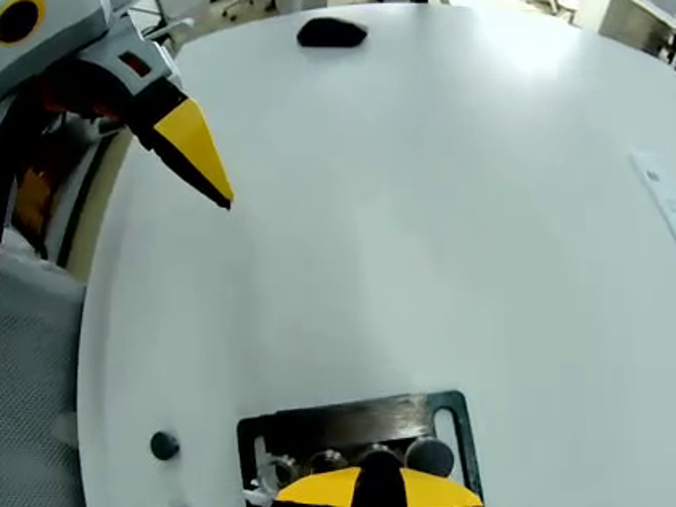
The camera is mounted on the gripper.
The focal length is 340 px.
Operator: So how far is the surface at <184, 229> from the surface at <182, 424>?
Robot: Looks like 156 mm.
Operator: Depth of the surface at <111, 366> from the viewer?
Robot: About 214 mm.
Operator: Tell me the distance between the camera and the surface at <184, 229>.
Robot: 269 mm from the camera.
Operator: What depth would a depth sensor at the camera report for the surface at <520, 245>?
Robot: It's 231 mm away.
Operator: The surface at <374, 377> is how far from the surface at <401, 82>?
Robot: About 315 mm apart.
